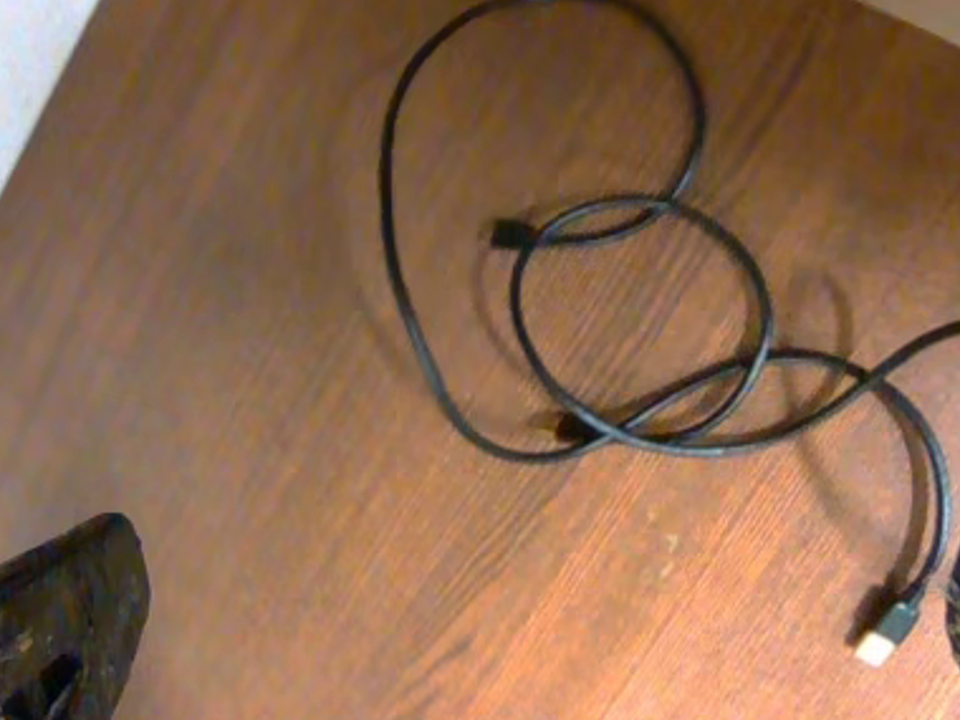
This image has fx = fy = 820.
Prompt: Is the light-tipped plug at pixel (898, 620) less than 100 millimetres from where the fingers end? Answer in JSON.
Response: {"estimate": false}

